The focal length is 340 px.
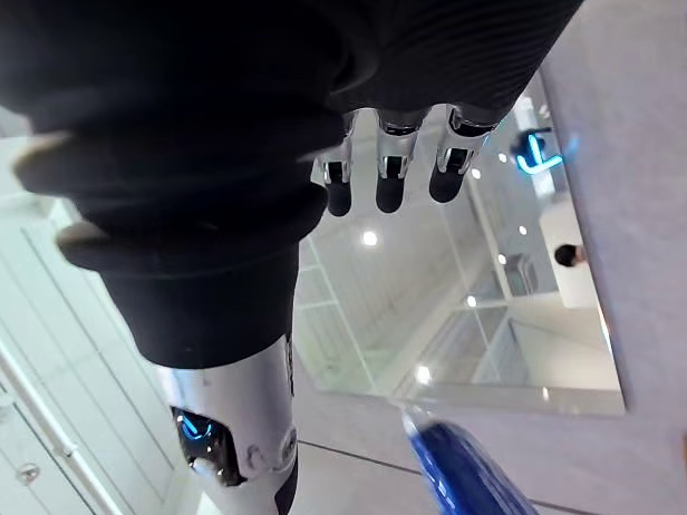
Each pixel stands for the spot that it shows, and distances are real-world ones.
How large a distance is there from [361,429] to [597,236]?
2.256 feet

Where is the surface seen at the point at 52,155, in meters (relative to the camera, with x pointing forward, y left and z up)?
(0.046, 0.040, 0.014)

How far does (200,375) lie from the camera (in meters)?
0.062

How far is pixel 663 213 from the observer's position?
342 mm

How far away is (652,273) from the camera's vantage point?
363 millimetres

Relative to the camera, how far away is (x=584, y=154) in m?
0.363

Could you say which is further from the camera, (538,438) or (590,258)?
(538,438)

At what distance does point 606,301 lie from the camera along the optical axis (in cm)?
39.8

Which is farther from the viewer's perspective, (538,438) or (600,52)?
(538,438)

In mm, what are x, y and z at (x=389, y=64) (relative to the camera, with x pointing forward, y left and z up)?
(70, -9, 39)

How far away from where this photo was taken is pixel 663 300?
1.199ft

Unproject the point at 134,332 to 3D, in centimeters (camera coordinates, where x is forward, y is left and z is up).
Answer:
(6.4, 4.0, -1.5)

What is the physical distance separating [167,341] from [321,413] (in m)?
0.950

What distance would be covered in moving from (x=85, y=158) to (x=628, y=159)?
0.445 m

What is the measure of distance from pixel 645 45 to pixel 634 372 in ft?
1.169

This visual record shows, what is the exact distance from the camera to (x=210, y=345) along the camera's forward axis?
6.0 cm

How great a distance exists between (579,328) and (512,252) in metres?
0.125

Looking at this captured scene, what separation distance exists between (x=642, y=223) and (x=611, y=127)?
0.105 m

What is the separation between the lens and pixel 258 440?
0.234 ft

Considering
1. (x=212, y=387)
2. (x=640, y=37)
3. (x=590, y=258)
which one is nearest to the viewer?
(x=212, y=387)

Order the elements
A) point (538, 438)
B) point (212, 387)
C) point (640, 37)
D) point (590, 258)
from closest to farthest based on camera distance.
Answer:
point (212, 387), point (640, 37), point (590, 258), point (538, 438)

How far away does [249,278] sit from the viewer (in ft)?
0.192

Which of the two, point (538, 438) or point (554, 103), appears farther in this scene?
point (538, 438)
